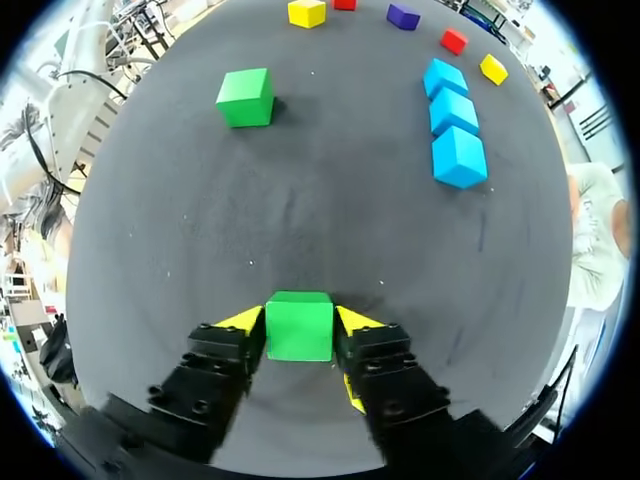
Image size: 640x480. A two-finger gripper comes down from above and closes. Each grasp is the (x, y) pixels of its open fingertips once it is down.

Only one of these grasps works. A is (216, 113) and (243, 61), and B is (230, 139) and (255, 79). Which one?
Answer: B

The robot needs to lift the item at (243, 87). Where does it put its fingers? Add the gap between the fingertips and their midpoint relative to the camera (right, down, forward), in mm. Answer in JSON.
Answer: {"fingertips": [[213, 110], [290, 89]], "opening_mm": 58, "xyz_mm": [-39, -96, 125]}

